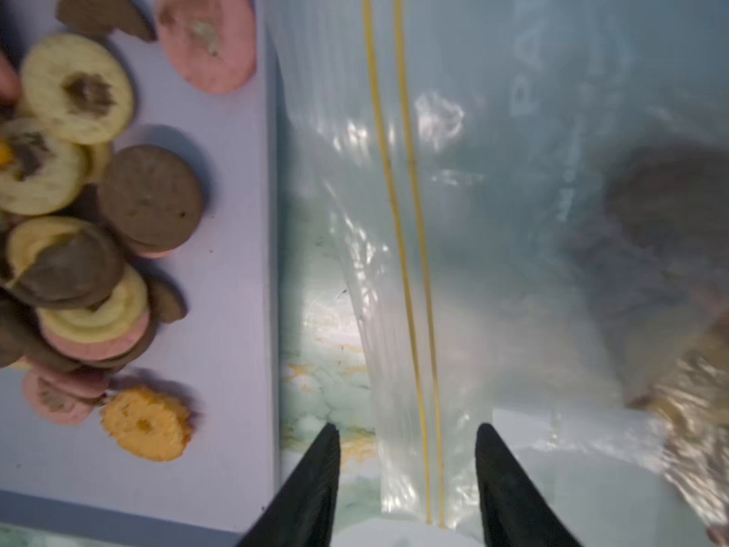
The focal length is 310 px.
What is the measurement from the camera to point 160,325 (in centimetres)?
14.8

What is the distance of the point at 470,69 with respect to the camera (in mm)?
95

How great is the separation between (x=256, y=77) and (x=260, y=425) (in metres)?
0.142

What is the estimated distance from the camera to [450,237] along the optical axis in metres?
0.114

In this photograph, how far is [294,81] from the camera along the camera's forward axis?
10.6 cm

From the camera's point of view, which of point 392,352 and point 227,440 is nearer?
point 392,352

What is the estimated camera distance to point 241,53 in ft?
0.333

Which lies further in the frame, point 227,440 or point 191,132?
point 227,440

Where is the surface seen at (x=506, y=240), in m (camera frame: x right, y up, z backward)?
(0.055, 0.012, -0.111)

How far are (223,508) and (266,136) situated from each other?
190 mm

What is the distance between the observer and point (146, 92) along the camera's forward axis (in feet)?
0.378

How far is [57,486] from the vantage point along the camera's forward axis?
0.659 ft

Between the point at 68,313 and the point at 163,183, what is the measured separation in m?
0.056

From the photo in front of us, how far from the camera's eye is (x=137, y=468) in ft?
0.603

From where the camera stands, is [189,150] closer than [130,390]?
Yes

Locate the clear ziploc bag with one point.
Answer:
[561,189]

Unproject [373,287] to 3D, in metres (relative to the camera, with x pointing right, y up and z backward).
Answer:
(0.005, -0.005, -0.125)

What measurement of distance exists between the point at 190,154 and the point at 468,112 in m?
0.101

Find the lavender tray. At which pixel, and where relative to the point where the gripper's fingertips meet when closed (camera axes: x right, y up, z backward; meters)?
[228, 285], offset (-0.068, 0.045, -0.041)
